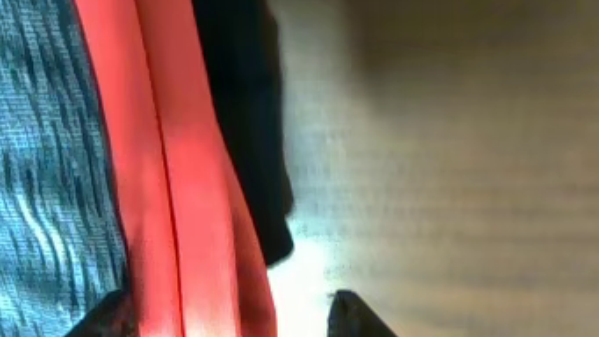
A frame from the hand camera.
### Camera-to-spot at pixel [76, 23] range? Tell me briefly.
Estimated at 10.7 cm.

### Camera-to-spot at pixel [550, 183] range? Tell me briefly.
Estimated at 14.3 cm.

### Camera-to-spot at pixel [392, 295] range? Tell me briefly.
Estimated at 15.6 cm.

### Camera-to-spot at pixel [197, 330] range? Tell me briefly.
Estimated at 10.9 cm.

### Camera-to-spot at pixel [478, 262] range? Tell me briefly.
Estimated at 15.3 cm.

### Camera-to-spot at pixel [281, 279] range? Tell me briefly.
Estimated at 15.1 cm.

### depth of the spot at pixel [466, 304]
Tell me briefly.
Depth: 15.8 cm.

